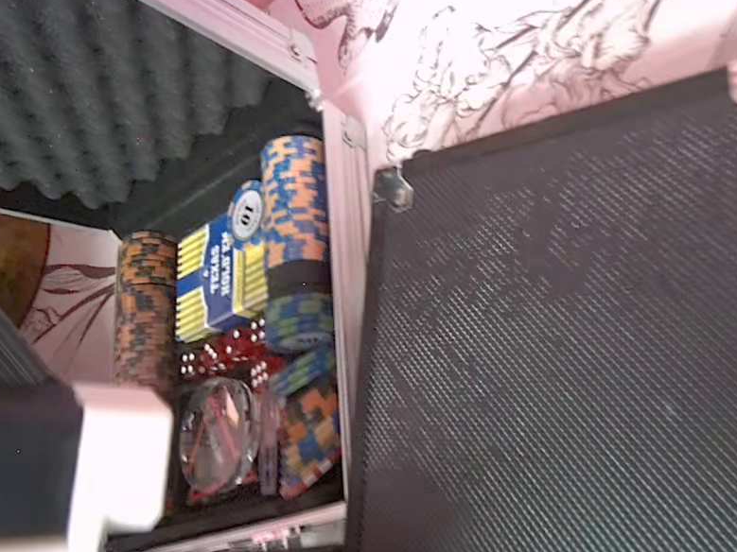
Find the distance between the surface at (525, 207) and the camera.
Roughly 22 cm from the viewpoint.
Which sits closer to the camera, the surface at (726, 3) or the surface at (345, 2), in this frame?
The surface at (726, 3) is the nearer one.
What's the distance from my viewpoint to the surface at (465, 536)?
About 20 cm from the camera.
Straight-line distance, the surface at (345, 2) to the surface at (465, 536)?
Around 33 cm, point to point.
